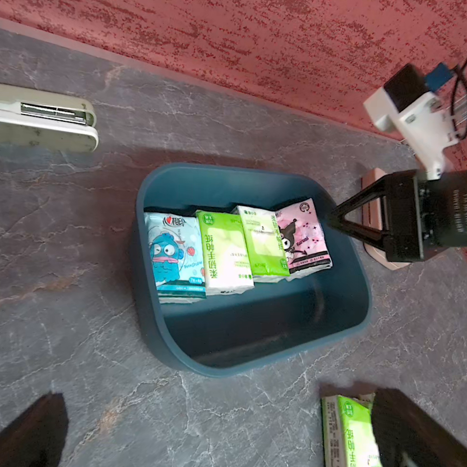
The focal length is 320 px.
Horizontally speaking, is the stapler right of the tool tip? (yes/no) No
What's the horizontal offset of the storage box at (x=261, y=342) from the tool tip in this view in centimeters? Just the number. Count right as positive. +4.1
Is moving up or moving down in the wrist cam view what aims the gripper at the stapler? up
